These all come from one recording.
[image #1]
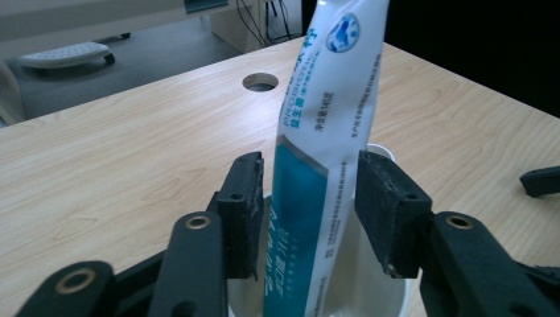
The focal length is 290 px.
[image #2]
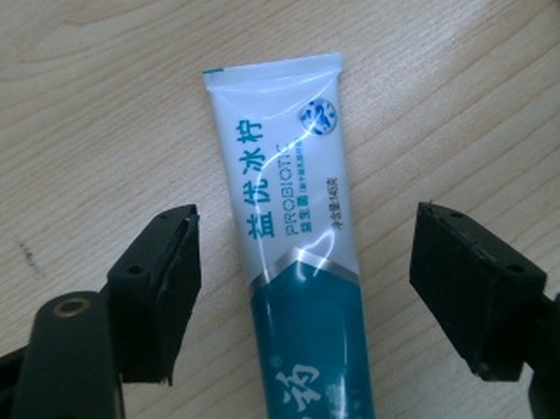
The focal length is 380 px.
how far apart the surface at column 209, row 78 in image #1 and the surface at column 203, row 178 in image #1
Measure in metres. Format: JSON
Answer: {"result_m": 0.183}
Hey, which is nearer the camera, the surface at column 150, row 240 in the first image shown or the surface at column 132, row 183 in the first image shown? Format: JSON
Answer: {"result": "surface at column 150, row 240 in the first image shown"}
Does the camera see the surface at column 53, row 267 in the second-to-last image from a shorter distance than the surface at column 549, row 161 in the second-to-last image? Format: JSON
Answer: {"result": true}
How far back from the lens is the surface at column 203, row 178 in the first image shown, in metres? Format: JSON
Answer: {"result_m": 0.271}
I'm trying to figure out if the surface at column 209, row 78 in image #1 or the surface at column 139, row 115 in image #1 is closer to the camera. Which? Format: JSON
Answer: {"result": "surface at column 139, row 115 in image #1"}
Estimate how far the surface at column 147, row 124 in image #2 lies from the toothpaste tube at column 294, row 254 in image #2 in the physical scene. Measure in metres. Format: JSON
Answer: {"result_m": 0.073}
